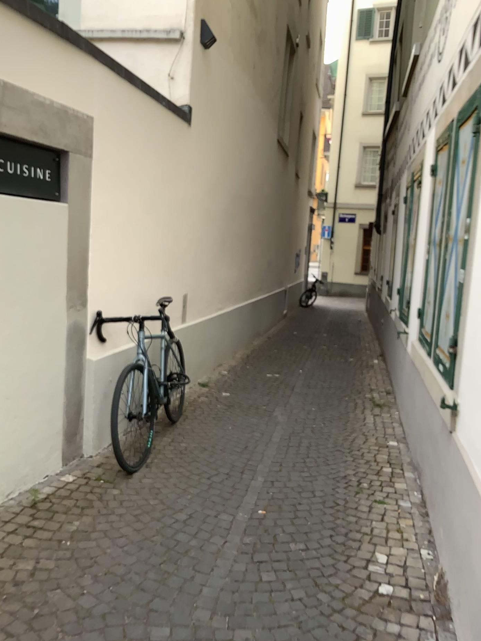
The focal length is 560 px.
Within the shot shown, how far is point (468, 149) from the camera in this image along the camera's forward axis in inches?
109

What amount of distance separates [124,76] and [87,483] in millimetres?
2622

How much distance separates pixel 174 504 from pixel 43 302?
1332 mm

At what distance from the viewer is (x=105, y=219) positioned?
12.0 ft

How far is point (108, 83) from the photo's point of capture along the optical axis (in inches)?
140

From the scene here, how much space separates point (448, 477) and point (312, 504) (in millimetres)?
998

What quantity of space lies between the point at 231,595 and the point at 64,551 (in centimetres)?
80

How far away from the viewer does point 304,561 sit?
2677mm

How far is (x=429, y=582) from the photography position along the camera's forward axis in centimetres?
249

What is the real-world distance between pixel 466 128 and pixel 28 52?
223cm

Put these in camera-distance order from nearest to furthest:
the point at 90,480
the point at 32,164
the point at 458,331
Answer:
1. the point at 458,331
2. the point at 32,164
3. the point at 90,480

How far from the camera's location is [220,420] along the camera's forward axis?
15.7 feet

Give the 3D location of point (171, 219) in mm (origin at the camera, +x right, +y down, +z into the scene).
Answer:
(-584, -853, 4746)

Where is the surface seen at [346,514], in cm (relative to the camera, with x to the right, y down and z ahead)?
(59, 109, 315)

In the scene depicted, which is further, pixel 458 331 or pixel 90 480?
pixel 90 480

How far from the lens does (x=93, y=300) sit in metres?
3.58

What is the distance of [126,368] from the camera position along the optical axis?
3.93m

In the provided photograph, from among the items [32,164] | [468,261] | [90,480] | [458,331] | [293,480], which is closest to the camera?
[468,261]

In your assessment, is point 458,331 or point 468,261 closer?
point 468,261

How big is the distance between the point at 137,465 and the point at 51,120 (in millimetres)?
2118

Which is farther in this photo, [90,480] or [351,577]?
[90,480]

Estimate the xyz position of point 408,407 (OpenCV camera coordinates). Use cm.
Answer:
(131, 67, 436)

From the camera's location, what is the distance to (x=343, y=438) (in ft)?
14.6
